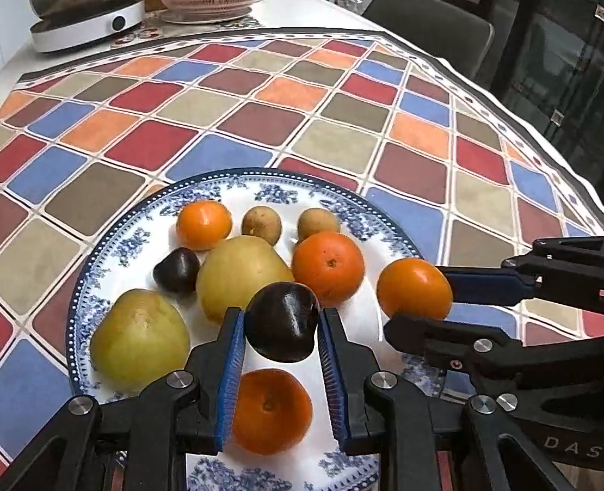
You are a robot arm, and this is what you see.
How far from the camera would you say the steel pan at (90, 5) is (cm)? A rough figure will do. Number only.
39
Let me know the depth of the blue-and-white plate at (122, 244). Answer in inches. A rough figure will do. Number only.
7
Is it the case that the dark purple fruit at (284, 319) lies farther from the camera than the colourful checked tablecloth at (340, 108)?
Nope.
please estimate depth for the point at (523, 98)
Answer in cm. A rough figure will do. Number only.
110
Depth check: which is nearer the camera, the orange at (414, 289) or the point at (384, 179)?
orange at (414, 289)
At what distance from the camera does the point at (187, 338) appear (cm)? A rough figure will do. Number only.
14
